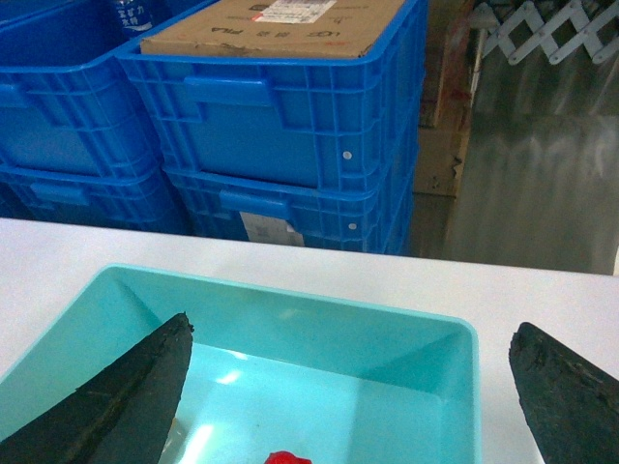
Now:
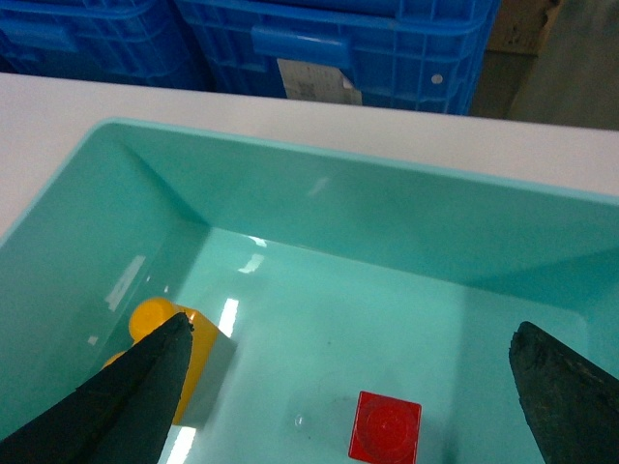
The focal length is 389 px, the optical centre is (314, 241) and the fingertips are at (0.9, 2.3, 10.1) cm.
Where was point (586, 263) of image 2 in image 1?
[421, 355]
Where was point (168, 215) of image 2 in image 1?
[145, 330]
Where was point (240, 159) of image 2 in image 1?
[202, 292]
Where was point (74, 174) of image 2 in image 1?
[82, 302]
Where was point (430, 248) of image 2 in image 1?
[331, 352]
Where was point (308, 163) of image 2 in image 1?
[249, 295]
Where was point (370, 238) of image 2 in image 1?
[290, 344]
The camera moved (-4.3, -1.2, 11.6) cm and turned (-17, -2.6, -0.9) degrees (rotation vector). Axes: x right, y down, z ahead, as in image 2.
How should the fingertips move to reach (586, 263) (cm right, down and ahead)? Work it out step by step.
Match in image 1: (421, 355)
Lens distortion: small
Corrected for the turn = (421, 355) rotated by (17, 2.6, 0.9) degrees = (435, 239)
Shift in x = 435 - 586 = -151 px
Pixels from centre = 435 - 314 = 121 px
Depth = (focal length * move right - pixels from centre * move ahead) / shift = (389 * (-4.3) - 121 * 11.6) / (-151) = (-1672.7 - 1403.6) / (-151) = -3076.3 / (-151) = 20.4 cm
Right of the camera ~ 14.5 cm
Down from the camera ~ 1.1 cm
Offset = (right, down, depth) - fingertips = (14.5, 1.1, 20.4) - (0.9, 2.3, 10.1) = (13.6, -1.2, 10.3) cm
Would the fingertips close on that exact spot? no
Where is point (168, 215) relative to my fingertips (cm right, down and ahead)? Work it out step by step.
Match in image 1: (145, 330)
Lens distortion: small
Corrected for the turn = (145, 330) rotated by (17, 2.6, 0.9) degrees = (169, 210)
Shift in y = 210 - 215 = -5 px, too small to triangulate
Estimated depth ~ 29.7 cm
Right of the camera = (x - centre x) * depth / focal length = (168 - 314) * 29.7 / 389 = -11.1 cm
Down from the camera = (y - centre y) * depth / focal length = (215 - 241) * 29.7 / 389 = -2.0 cm
Offset = (right, down, depth) - fingertips = (-11.1, -2.0, 29.7) - (0.9, 2.3, 10.1) = (-12.0, -4.3, 19.6) cm
Would the fingertips close on that exact spot? no
